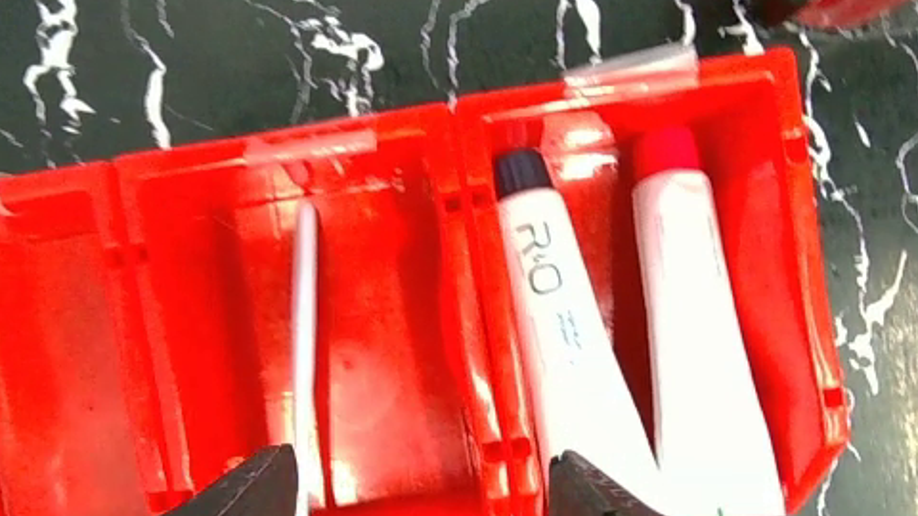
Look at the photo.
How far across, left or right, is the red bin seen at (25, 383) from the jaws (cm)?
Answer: For the red bin seen at (25, 383): 18.5cm to the left.
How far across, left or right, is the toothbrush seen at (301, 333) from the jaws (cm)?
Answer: For the toothbrush seen at (301, 333): 5.3cm to the left.
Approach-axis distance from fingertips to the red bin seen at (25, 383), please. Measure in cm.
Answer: About 13.3cm, forward only.
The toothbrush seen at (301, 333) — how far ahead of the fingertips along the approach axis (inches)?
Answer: Approximately 5.2in.
